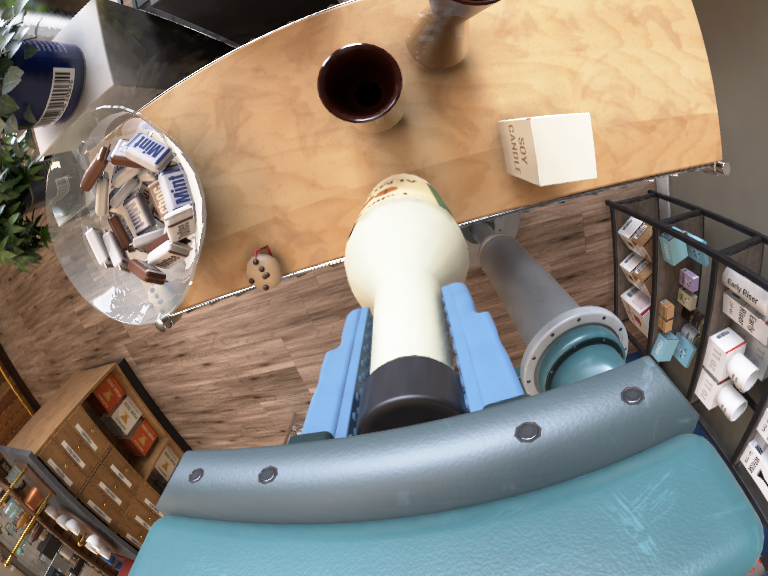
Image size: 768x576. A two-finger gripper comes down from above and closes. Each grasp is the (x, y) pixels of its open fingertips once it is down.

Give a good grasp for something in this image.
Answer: [[543, 104], [560, 188]]

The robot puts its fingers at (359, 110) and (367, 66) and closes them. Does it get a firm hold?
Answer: No

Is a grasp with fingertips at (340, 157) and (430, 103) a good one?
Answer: No

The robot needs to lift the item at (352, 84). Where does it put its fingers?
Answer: [[320, 119], [408, 60]]

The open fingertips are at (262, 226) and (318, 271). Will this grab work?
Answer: No

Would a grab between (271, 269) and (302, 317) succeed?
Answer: No

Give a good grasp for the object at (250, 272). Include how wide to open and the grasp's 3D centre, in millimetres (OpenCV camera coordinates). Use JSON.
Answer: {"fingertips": [[245, 249], [286, 287]], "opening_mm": 70, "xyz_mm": [-146, -24, 417]}

